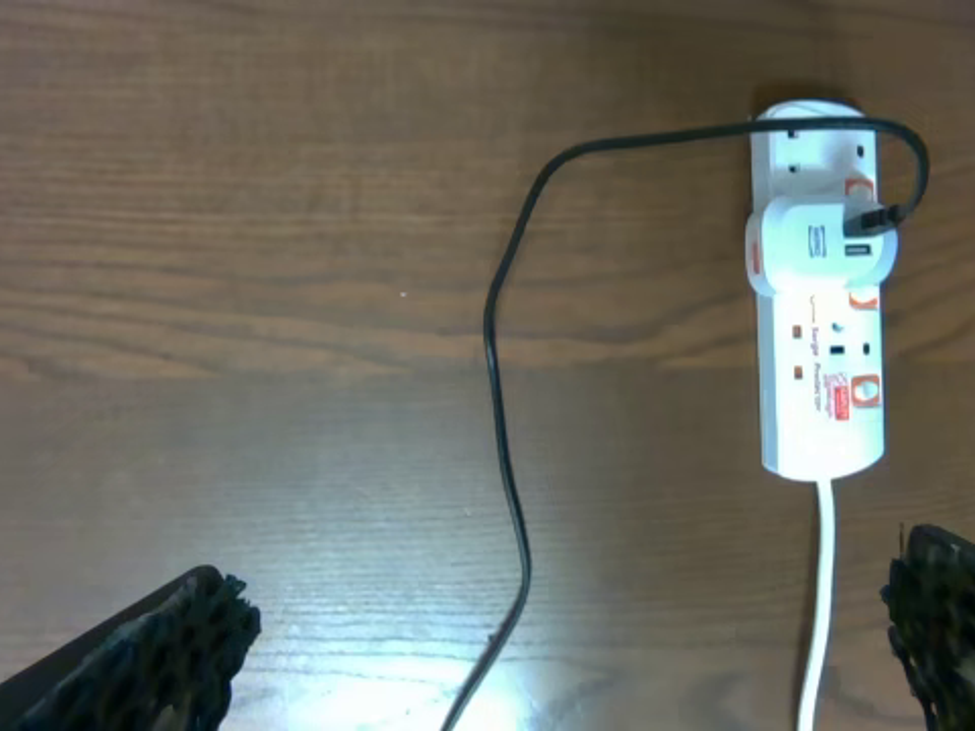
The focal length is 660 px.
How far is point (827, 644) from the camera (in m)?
0.39
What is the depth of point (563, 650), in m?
0.38
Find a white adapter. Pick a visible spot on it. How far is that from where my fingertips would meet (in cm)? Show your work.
Where the fingertips would meet: pixel (540, 604), depth ≈ 9.5 cm
White adapter: pixel (817, 267), depth ≈ 32.5 cm
Forward = object depth - fingertip depth = 32.5 - 9.5 = 23.0 cm
Right of the fingertips ≈ 13.6 cm
Down from the fingertips ≈ -8.2 cm
Distance = √(forward² + right² + down²) = √(23.0² + 13.6² + (-8.2)²) = 27.9 cm
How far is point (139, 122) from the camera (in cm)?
35.9
